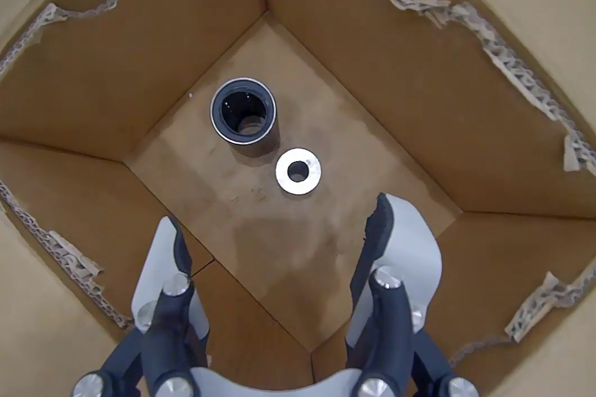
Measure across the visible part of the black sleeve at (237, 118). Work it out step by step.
Actual size ≈ 5.1 cm
Edges: (211, 121), (277, 114)
Apparent size = √((277 − 211)² + (121 − 114)²) = 66 px
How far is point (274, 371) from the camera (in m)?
0.204
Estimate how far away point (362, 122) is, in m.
0.267
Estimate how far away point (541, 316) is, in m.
0.127
